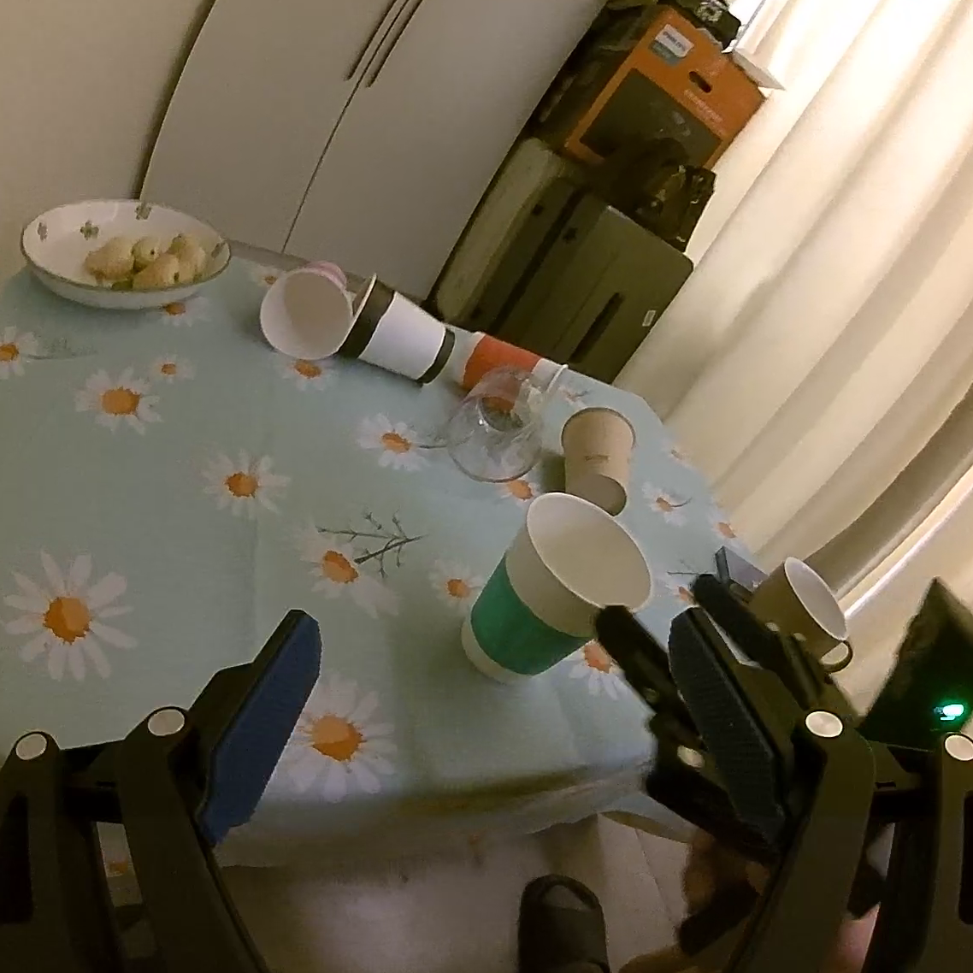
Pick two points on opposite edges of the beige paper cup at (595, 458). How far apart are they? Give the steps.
True size ≈ 5.6 cm
Endpoints: (564, 455), (629, 463)
Apparent size = √((629 - 564)² + (463 - 455)²) = 65 px
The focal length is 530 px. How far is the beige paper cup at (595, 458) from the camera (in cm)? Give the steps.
Depth = focal length · true size / apparent size = 530 · 5.6 / 65 = 45.7 cm
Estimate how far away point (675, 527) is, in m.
0.527
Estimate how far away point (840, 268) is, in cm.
92.5
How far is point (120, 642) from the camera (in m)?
0.180
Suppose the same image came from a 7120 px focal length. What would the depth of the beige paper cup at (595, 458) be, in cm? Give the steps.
Depth = focal length · true size / apparent size = 7120 · 5.6 / 65 = 613.4 cm
